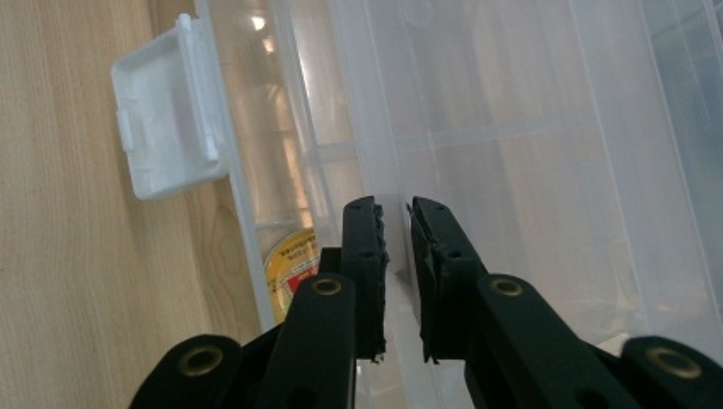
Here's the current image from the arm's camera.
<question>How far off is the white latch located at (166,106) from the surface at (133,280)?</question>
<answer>I get 10.7 centimeters.</answer>
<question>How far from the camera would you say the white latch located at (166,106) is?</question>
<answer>Depth: 17.0 centimeters.</answer>
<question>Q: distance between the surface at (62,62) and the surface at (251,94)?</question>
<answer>I'd say 10.7 centimeters.</answer>
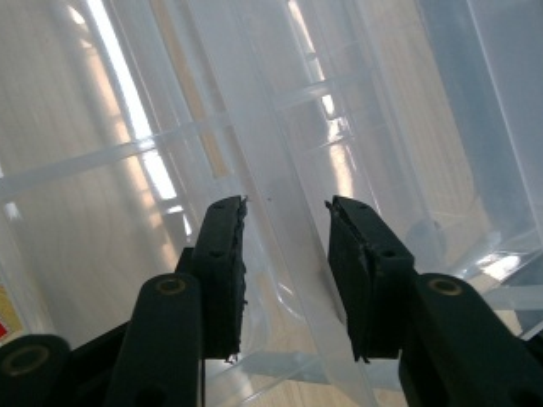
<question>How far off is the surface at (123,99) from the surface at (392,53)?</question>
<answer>I get 22.8 centimeters.</answer>
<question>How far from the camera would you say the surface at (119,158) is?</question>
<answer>Depth: 24.8 centimeters.</answer>
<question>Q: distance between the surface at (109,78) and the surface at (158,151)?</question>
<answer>I'd say 5.9 centimeters.</answer>
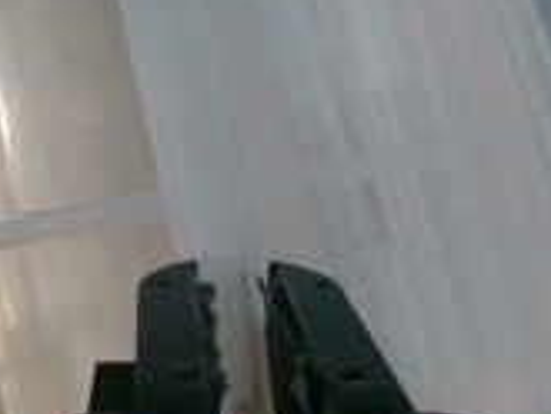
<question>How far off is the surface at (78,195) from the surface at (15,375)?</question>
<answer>I get 6.9 centimeters.</answer>
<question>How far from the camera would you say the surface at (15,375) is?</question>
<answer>Depth: 23.7 centimeters.</answer>
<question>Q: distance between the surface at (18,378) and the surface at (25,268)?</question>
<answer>I'd say 3.9 centimeters.</answer>
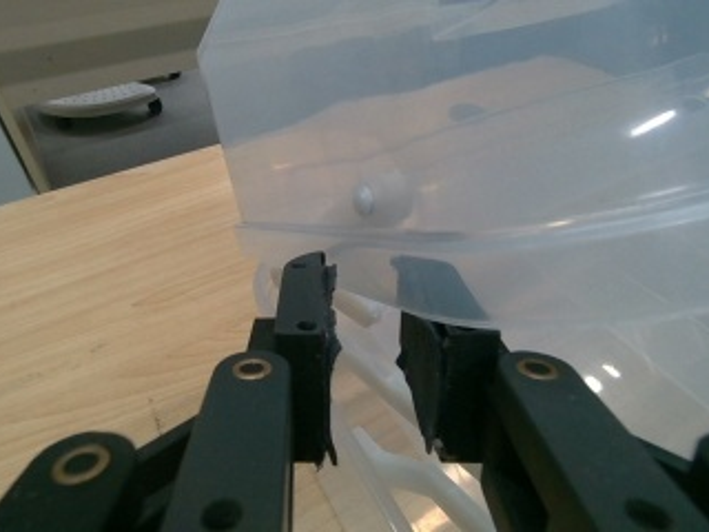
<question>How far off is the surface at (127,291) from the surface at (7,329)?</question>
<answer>I get 7.9 centimeters.</answer>
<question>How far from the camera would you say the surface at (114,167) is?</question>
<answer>Depth: 150.3 centimeters.</answer>
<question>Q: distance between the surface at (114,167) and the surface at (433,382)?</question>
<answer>I'd say 166.5 centimeters.</answer>
